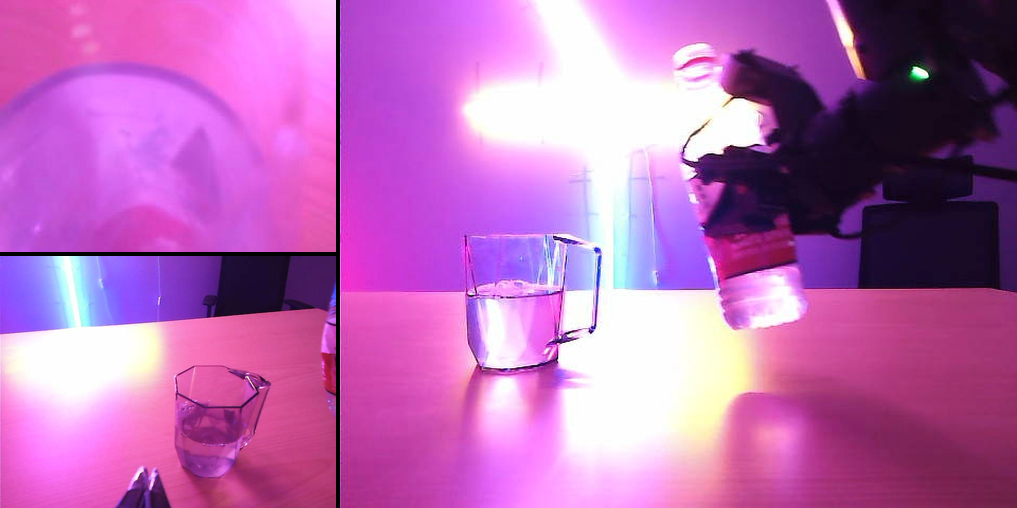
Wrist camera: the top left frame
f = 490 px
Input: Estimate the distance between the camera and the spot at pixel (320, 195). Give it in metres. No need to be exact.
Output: 0.24 m.
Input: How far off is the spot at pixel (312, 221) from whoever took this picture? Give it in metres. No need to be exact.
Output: 0.23 m.
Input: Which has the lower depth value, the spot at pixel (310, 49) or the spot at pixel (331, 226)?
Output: The spot at pixel (331, 226).
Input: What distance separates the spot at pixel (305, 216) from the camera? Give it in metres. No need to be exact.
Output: 0.23 m.
